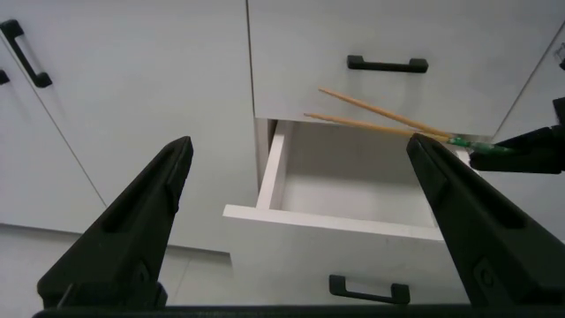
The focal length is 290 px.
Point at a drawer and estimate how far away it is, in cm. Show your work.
Location: (481, 39)
Edge pixels: (252, 68), (534, 68)
Span in the image = 534 - 252 = 282 px
Real span ≈ 36.2 cm
Distance from the camera = focal length × real span / span in the image = 290 × 36.2 / 282 = 37.2 cm
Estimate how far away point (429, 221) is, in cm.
52.1
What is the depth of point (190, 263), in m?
0.767
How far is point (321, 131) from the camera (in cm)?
67.8
